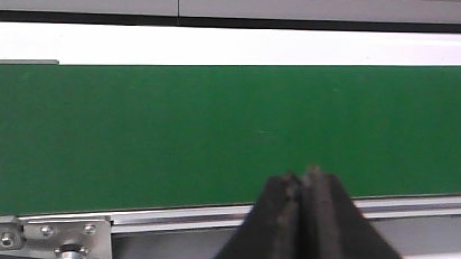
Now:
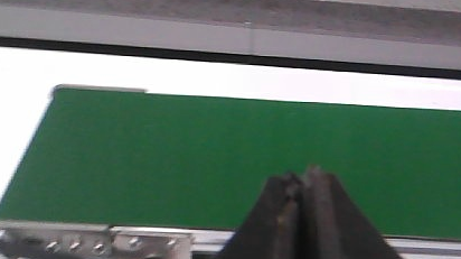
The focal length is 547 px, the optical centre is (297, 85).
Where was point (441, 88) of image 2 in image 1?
[376, 42]
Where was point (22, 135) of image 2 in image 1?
out of view
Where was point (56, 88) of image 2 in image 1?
out of view
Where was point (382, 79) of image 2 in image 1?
[317, 35]
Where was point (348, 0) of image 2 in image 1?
out of view
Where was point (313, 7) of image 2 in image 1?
out of view
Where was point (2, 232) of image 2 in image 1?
out of view
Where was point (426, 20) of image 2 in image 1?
out of view
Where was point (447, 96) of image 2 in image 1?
[381, 51]
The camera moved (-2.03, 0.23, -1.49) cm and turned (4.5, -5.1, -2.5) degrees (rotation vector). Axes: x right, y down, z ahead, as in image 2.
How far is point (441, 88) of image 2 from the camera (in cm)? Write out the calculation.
In image 1: (376, 42)
Lens distortion: small
With the camera's turn undone = (376, 42) rotated by (-4.5, 5.1, 2.5) degrees = (427, 89)
Shift in x = 427 - 441 = -14 px
Pixels from centre = 427 - 297 = 130 px
Depth = (focal length * move right - pixels from centre * move ahead) / shift = (547 * (-2.03) - 130 * (-1.49)) / (-14) = (-1110.41 - (-193.7)) / (-14) = -916.71 / (-14) = 65.5 cm
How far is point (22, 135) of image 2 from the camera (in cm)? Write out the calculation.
In image 1: out of view, so can't triangulate
Estimated depth ~ 52.3 cm
